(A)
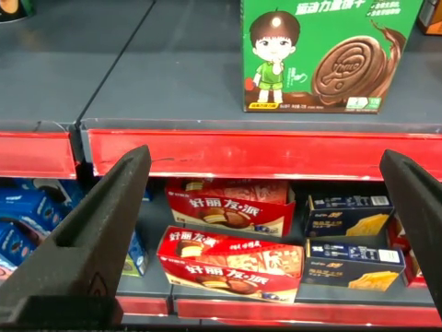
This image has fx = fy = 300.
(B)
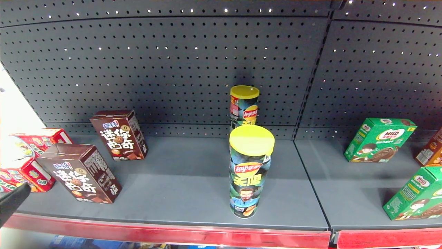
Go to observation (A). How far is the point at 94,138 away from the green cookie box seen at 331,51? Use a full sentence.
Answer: Taking depth into account, the point at 94,138 and the green cookie box seen at 331,51 are 20.6 cm apart.
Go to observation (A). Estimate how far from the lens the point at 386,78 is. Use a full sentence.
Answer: The point at 386,78 appears at a camera distance of 20.9 cm.
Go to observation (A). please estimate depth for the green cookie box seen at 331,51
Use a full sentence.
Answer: The camera is separated from the green cookie box seen at 331,51 by 20.1 cm.
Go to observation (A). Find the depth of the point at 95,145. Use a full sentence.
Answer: The estimated depth of the point at 95,145 from the camera is 27.5 cm.
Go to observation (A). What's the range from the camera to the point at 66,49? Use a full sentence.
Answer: Relative to the camera, the point at 66,49 sits at a depth of 35.8 cm.
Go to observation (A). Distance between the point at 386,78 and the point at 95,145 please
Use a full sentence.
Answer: The 3D distance between the point at 386,78 and the point at 95,145 comes to 24.6 cm.
